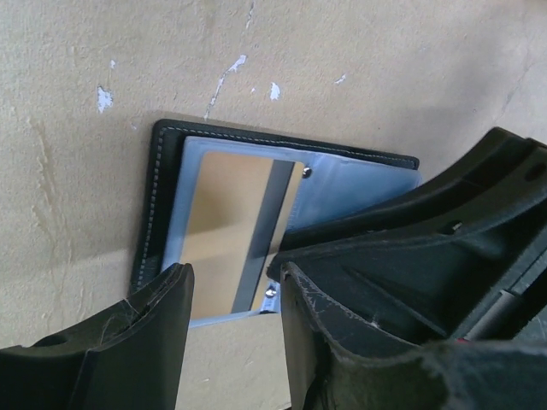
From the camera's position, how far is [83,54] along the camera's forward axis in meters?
0.12

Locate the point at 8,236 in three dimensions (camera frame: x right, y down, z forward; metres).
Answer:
(-0.097, 0.011, 0.129)

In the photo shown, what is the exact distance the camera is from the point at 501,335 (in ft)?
0.47

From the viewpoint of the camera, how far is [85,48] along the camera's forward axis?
0.12 metres

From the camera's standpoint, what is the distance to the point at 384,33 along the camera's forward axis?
0.18m

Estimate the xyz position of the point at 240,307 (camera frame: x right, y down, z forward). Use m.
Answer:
(-0.018, 0.055, 0.198)

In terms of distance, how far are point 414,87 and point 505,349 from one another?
7.79 inches

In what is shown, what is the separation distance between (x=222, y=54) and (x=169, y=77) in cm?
2.3

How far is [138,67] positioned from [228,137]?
4.4cm

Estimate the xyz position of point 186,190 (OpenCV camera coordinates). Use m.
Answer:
(-0.036, -0.006, 0.151)

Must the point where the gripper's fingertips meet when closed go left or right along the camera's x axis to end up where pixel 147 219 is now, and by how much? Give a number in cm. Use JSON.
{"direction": "left", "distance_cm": 3.7}

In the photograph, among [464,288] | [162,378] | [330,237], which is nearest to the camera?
[162,378]

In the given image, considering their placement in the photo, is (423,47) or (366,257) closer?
(366,257)

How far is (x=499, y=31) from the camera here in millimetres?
224

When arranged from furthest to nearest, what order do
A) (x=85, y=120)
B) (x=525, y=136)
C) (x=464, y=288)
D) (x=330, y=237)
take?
(x=525, y=136)
(x=330, y=237)
(x=464, y=288)
(x=85, y=120)

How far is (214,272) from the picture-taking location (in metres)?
0.18

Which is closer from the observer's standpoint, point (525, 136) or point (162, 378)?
point (162, 378)

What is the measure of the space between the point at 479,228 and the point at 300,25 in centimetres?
10.7

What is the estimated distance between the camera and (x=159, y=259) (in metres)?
0.16

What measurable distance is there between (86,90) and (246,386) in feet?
0.67

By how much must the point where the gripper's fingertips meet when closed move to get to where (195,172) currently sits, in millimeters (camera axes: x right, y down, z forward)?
(-17, -40, 2)

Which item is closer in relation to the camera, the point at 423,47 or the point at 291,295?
the point at 291,295

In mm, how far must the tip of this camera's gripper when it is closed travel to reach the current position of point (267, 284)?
57

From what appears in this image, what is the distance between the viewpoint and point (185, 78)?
0.14m

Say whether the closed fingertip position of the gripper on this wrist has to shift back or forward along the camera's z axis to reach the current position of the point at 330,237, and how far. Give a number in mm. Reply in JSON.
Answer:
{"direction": "forward", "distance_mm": 40}

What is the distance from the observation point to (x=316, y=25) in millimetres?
160

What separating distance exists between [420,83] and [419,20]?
33 millimetres
